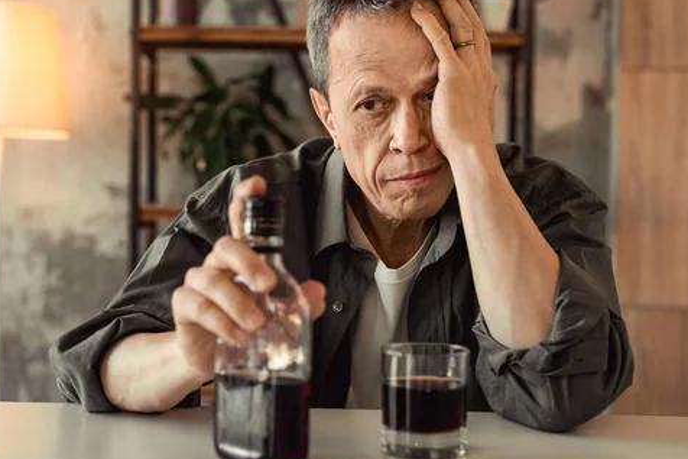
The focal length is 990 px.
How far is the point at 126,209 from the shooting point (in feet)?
10.3

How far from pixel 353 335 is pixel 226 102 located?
5.31 ft

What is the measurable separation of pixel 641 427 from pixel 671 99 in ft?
5.86

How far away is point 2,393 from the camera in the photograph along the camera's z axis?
3.18 m

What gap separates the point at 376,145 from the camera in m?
1.47

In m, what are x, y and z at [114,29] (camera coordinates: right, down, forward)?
(-0.72, -0.62, 3.09)

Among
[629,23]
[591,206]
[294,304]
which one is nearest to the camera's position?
[294,304]

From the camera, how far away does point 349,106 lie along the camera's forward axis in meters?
1.48

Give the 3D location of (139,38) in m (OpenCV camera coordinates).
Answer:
(-0.57, -0.53, 2.74)

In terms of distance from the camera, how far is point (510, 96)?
2.95 meters

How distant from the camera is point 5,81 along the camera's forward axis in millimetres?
2634

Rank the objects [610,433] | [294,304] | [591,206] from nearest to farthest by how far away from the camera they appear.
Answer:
[294,304]
[610,433]
[591,206]

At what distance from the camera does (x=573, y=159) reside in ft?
10.1

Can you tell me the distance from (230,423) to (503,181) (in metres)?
0.57

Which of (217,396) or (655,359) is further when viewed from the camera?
(655,359)

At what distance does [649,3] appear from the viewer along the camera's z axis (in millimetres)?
2786

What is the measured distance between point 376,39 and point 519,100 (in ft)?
5.53

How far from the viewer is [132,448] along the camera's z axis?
1036mm

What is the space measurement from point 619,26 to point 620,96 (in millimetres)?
207

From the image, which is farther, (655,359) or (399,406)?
(655,359)

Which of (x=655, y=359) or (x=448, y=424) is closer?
(x=448, y=424)

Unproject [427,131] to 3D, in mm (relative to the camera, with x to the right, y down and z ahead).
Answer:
(119, -140, 1421)

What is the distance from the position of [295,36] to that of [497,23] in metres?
0.56
